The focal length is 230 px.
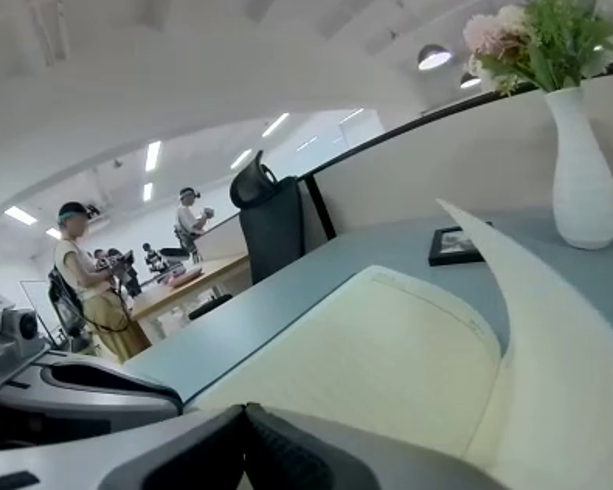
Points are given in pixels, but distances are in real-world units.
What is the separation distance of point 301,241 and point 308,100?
10.201ft

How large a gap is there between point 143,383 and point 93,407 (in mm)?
43

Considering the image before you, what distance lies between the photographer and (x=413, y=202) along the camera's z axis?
2.154 feet

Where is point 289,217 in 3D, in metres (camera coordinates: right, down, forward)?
(-0.057, -0.095, 0.824)

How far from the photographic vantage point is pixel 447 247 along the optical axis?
389mm

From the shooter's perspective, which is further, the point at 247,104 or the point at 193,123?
the point at 247,104

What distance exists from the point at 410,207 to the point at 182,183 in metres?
4.772

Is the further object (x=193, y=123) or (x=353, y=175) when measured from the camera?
(x=193, y=123)

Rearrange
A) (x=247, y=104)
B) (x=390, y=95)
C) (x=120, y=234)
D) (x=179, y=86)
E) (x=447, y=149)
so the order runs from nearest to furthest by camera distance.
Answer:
(x=447, y=149) < (x=179, y=86) < (x=247, y=104) < (x=120, y=234) < (x=390, y=95)

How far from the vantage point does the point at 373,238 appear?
0.640 metres

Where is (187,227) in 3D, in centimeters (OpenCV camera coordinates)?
(-137.8, -25.0, 253.6)

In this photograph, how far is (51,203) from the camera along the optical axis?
2682 millimetres

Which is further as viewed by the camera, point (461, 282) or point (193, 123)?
point (193, 123)

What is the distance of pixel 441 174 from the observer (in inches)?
22.73

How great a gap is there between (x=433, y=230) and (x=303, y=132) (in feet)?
17.394

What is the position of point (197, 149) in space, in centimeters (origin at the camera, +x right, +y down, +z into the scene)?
(-207.2, -200.2, 433.6)

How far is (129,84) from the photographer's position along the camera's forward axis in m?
1.779

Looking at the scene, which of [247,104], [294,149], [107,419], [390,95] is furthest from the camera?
[294,149]

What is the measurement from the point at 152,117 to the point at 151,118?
0.081 ft

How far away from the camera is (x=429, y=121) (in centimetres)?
55.3

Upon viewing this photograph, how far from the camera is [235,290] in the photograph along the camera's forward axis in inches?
53.30

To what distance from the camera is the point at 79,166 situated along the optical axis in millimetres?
1513

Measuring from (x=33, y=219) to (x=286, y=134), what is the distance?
541.1 centimetres
